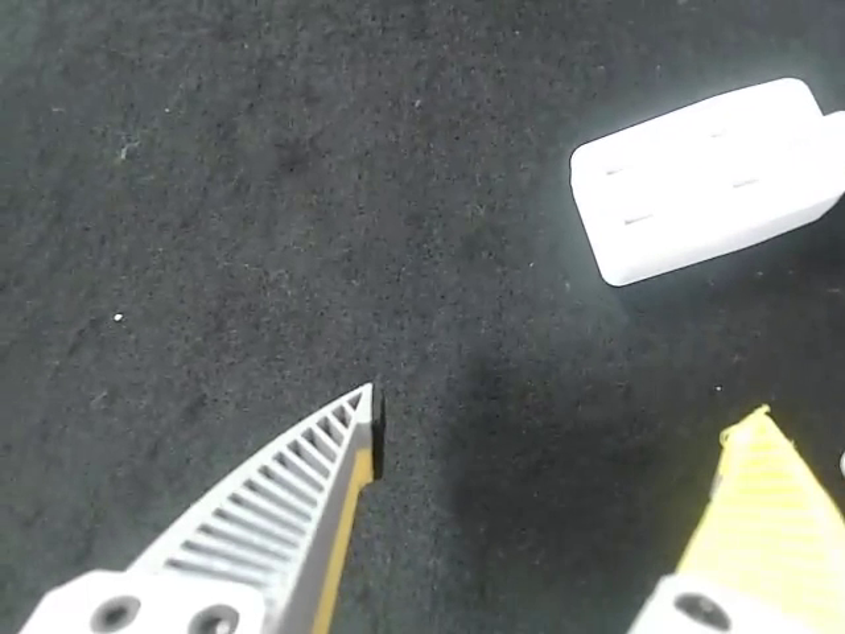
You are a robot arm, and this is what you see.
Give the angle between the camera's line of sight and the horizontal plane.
74 deg

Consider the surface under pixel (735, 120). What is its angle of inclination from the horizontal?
1 deg

